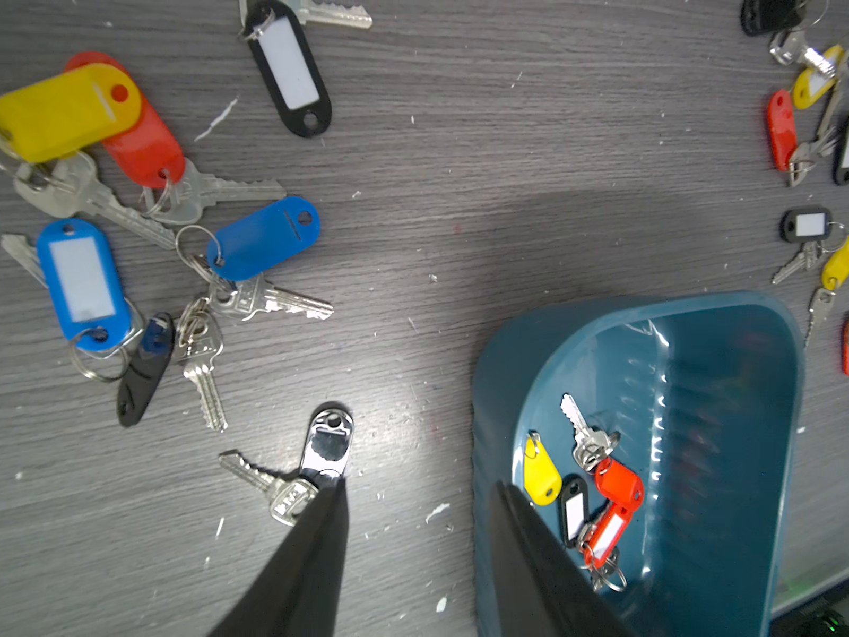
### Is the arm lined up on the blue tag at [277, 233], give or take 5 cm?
nope

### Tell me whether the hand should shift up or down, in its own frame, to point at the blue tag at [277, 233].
up

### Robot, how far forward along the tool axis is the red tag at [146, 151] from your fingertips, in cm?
8.5

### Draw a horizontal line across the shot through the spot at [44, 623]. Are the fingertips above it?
yep

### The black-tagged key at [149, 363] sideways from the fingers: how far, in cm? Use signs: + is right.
-10.2

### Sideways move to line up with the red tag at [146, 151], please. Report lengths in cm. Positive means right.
-10.1

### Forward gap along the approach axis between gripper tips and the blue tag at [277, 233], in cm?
9.0

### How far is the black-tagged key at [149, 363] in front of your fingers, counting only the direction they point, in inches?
2.1

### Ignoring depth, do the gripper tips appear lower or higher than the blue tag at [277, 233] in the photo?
lower

